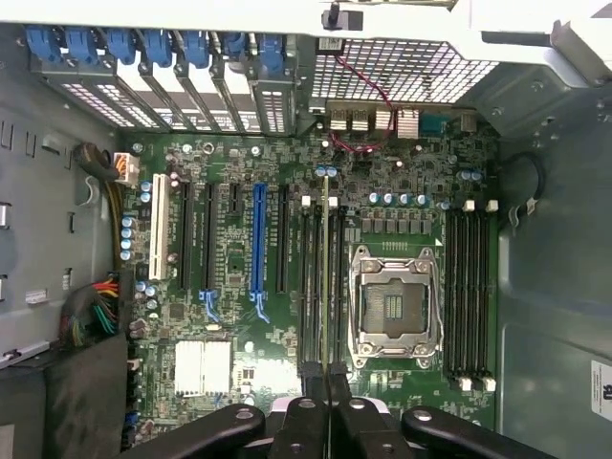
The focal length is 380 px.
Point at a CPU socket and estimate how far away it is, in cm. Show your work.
Pixel: (394, 308)
Endpoints: (395, 258), (395, 357)
Apparent span = 357 − 258 = 99 px
Real span ≈ 8.2 cm
Depth = focal length × real span / apparent span = 380 × 8.2 / 99 = 31.5 cm
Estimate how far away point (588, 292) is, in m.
0.228
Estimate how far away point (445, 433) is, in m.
0.085
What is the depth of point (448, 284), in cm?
32.0
